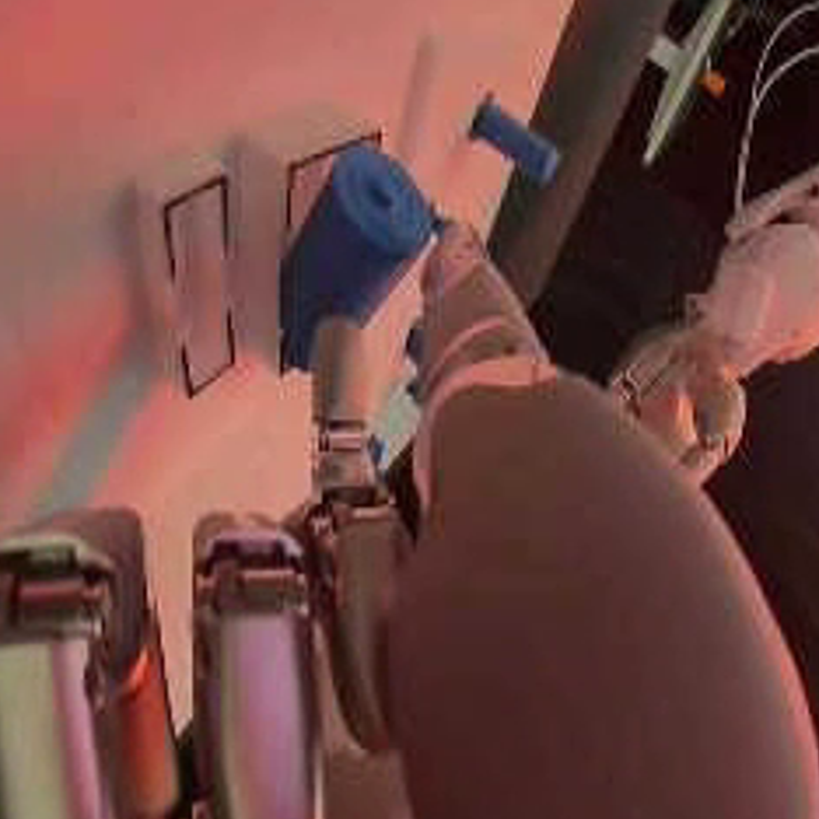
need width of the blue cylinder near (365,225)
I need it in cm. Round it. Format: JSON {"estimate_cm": 3}
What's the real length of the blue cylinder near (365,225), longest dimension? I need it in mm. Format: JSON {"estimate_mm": 64}
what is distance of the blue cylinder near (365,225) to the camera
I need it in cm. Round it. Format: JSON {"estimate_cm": 11}
